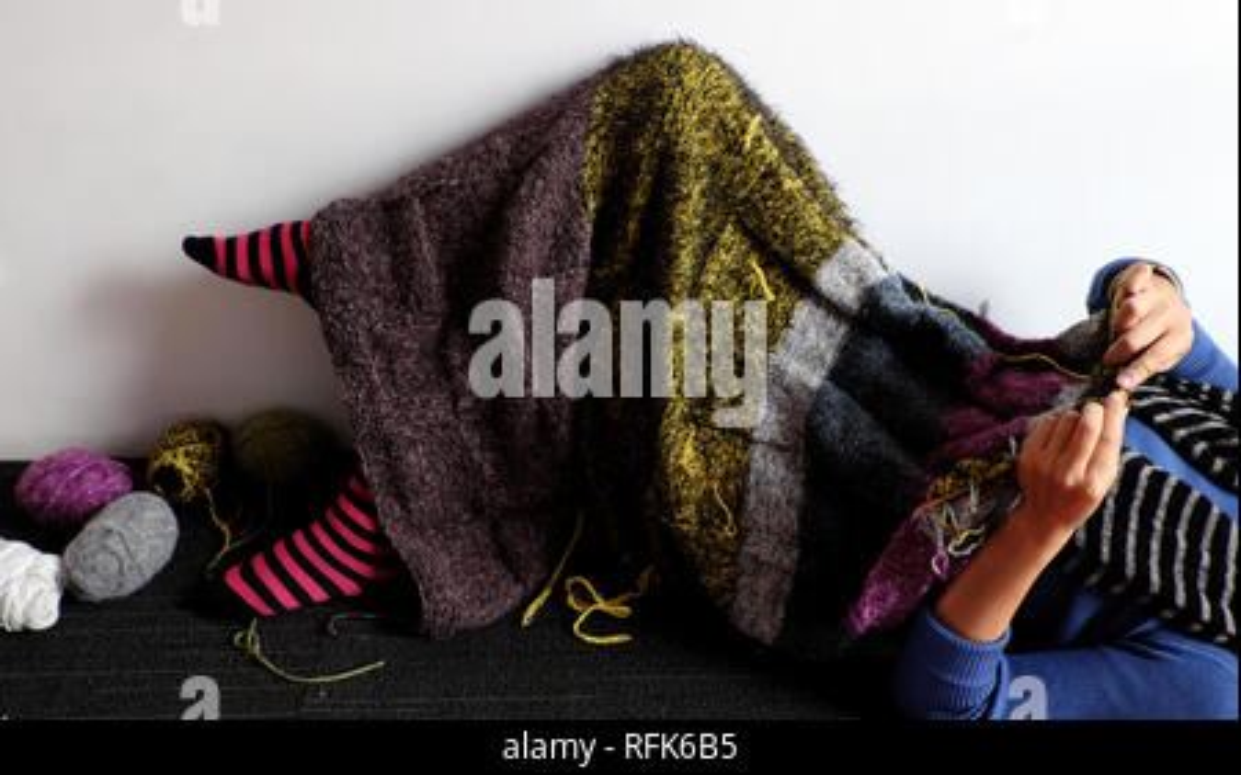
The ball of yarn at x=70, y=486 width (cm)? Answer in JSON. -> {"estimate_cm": 9}
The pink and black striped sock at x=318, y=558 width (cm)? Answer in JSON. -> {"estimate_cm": 9}
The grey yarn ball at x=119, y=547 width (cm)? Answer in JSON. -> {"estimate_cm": 9}
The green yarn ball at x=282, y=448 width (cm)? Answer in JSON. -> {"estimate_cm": 10}
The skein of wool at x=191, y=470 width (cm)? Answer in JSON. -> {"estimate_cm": 9}
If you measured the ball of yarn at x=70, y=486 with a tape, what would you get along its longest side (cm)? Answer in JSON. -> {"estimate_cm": 13}
